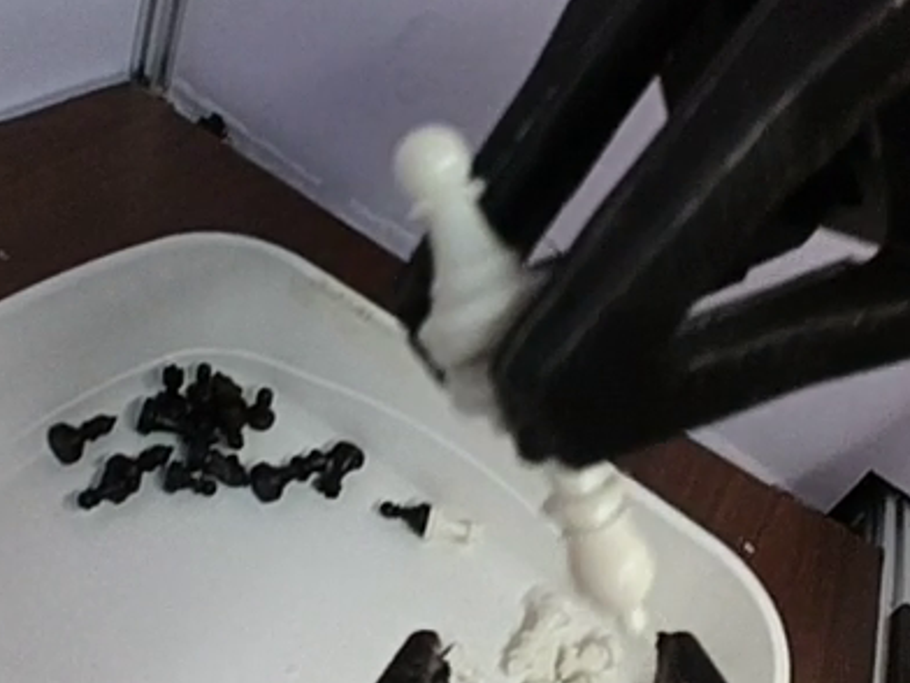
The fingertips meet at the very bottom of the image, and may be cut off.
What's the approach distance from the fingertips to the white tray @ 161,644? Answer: 11.5 cm.
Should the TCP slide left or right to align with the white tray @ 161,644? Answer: Left.
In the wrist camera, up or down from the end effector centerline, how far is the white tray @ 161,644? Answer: Down by 16.5 cm.
